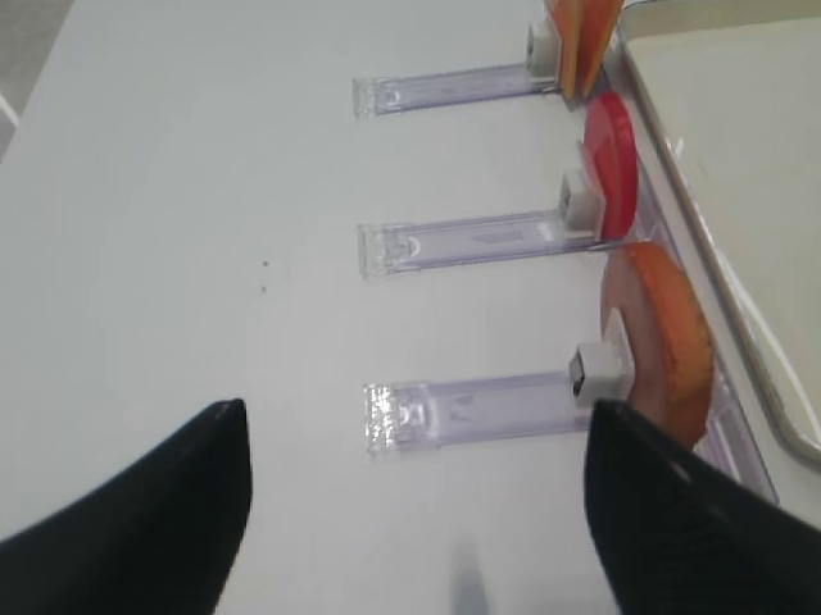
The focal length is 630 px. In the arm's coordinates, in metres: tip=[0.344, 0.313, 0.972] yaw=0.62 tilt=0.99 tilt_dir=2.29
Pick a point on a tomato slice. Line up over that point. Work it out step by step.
Tomato slice: at (612, 164)
Where the gripper would land: (475, 595)
Offset right in the picture: about 0.090 m
Offset up in the picture: about 0.195 m
Picture right, in the arm's axes = (cos(yaw), sin(yaw)) = (cos(0.62), sin(0.62)) = (0.814, 0.581)
Picture up, in the arm's axes = (-sin(yaw), cos(yaw)) = (-0.581, 0.814)
Move = offset right * picture right + offset up * picture up = 0.090 * (0.814, 0.581) + 0.195 * (-0.581, 0.814) = (-0.040, 0.211) m
New position = tip + move = (0.344, 0.313) + (-0.040, 0.211) = (0.304, 0.524) m
Length of the move = sqrt((-0.040)^2 + 0.211^2) = 0.215 m
Lined up before moving (within 0.02 m)? 0.215 >= 0.02, so no
